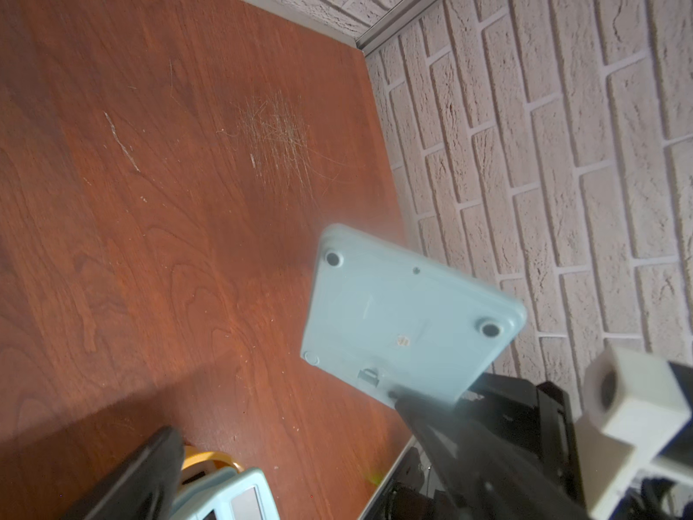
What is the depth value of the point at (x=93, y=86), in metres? Close to 0.247 m.
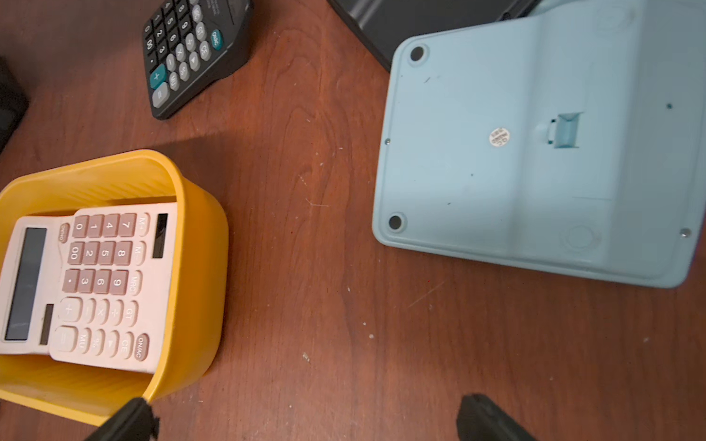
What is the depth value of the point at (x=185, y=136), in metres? Close to 0.280 m.
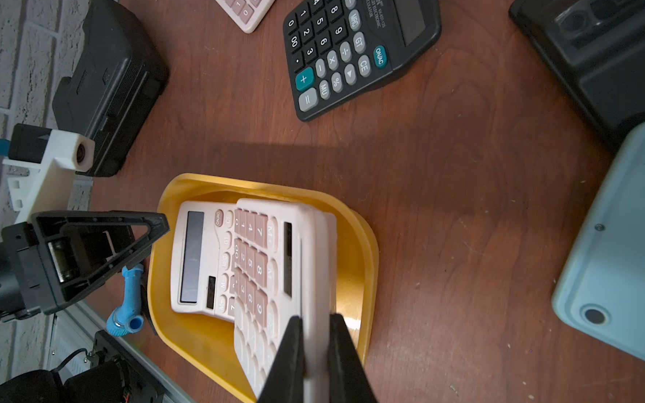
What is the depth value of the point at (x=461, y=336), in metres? Close to 0.190 m.
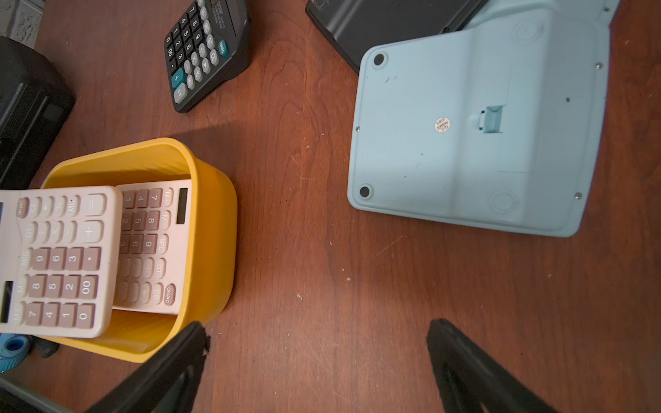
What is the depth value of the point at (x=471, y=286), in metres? Close to 0.159 m.
